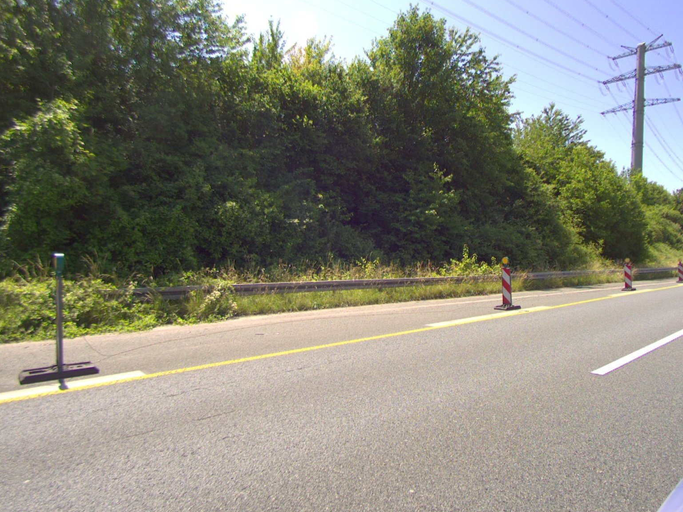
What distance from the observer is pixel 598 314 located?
11227 mm

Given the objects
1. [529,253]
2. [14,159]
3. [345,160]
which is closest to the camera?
[14,159]

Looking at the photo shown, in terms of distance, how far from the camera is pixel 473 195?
27011 millimetres

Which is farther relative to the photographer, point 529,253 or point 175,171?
point 529,253

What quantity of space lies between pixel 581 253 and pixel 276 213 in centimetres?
2248

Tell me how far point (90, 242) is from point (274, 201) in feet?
21.7

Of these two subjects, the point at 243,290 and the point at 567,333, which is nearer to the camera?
the point at 567,333

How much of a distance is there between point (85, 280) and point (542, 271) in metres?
20.3

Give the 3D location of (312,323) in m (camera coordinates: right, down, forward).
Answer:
(-0.65, 1.45, 9.92)

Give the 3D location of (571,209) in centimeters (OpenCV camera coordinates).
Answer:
(1697, -332, 3220)

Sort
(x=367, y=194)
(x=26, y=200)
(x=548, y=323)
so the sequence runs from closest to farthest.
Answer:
1. (x=548, y=323)
2. (x=26, y=200)
3. (x=367, y=194)

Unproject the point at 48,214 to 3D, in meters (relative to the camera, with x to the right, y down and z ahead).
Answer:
(-7.59, -1.04, 11.59)

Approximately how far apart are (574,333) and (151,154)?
43.4ft

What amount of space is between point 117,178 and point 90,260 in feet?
10.9

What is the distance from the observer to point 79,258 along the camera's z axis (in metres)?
11.9

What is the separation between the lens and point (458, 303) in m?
14.2

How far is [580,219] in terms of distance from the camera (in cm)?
3479

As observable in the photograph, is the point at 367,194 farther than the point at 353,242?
Yes

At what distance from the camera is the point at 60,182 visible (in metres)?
10.9

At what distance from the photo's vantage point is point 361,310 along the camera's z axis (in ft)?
40.5

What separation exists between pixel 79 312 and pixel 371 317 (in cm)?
626

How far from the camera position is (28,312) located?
27.4 ft

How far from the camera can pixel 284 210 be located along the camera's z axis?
58.2ft
